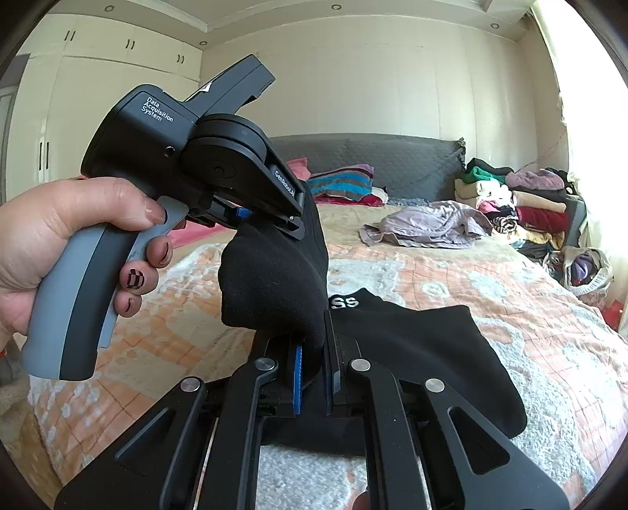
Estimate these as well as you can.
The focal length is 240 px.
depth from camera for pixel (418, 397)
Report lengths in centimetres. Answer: 6.2 centimetres
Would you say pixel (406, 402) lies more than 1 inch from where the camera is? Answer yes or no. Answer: yes
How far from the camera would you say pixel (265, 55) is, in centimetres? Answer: 198.5 centimetres
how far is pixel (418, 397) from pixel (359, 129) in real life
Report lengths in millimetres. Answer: 2376 millimetres
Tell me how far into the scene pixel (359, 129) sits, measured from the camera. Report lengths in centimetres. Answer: 203.5 centimetres
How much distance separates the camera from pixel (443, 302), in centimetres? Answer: 37.1 centimetres
